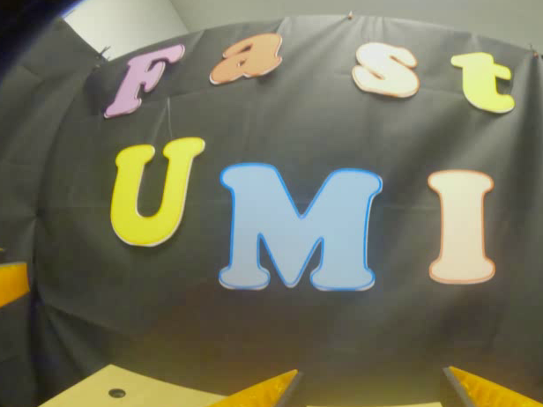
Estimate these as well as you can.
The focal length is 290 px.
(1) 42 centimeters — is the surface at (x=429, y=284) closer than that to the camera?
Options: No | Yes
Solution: No
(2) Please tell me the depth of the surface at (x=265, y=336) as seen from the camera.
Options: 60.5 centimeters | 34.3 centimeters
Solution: 60.5 centimeters
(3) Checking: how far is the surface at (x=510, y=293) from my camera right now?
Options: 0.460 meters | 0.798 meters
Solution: 0.460 meters
